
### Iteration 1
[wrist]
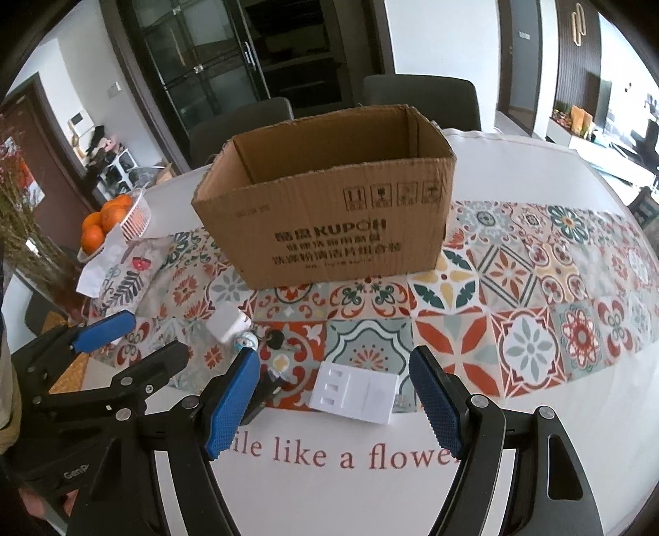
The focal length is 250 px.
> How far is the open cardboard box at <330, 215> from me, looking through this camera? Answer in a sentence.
From where the picture was taken, the open cardboard box at <330, 215> is about 21.2 cm away.

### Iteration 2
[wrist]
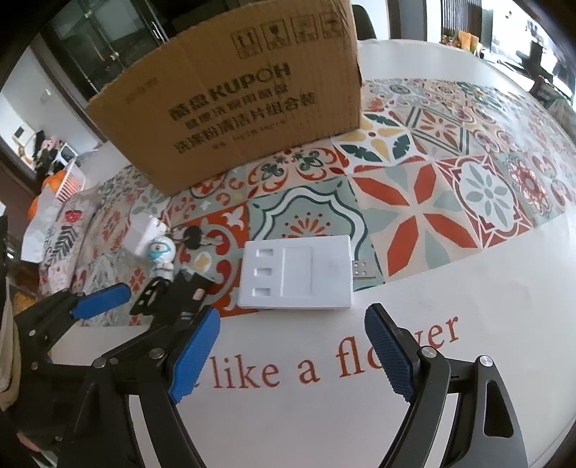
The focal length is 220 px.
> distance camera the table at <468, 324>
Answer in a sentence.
The depth of the table at <468, 324> is 11.4 cm.
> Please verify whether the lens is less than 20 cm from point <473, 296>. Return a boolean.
true
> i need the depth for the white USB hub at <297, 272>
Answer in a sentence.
From the viewpoint of this photo, the white USB hub at <297, 272> is 14.3 cm away.
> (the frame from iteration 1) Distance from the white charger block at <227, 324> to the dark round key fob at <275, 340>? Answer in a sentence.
From the dark round key fob at <275, 340> to the white charger block at <227, 324> it is 5.8 cm.
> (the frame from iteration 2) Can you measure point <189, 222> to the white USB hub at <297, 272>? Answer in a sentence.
In the real scene, point <189, 222> and the white USB hub at <297, 272> are separated by 13.1 cm, point to point.
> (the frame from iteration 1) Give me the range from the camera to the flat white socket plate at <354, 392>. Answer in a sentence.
The camera sees the flat white socket plate at <354, 392> at a depth of 21.5 cm.
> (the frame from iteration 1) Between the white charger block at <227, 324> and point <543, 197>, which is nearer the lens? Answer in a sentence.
Comparing point <543, 197> and the white charger block at <227, 324>, the smaller distance from the camera belongs to the white charger block at <227, 324>.
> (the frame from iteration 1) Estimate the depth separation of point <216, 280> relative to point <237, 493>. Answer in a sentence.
The difference in camera distance, point <216, 280> minus point <237, 493>, is 16.2 cm.
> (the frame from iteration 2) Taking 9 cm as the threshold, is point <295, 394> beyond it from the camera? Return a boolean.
true
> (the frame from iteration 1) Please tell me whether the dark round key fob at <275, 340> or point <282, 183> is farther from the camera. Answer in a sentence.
From the camera's viewpoint, the farther of the dark round key fob at <275, 340> and point <282, 183> is the dark round key fob at <275, 340>.
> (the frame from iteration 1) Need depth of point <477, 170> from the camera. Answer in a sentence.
From the lens, point <477, 170> is about 39.1 cm away.
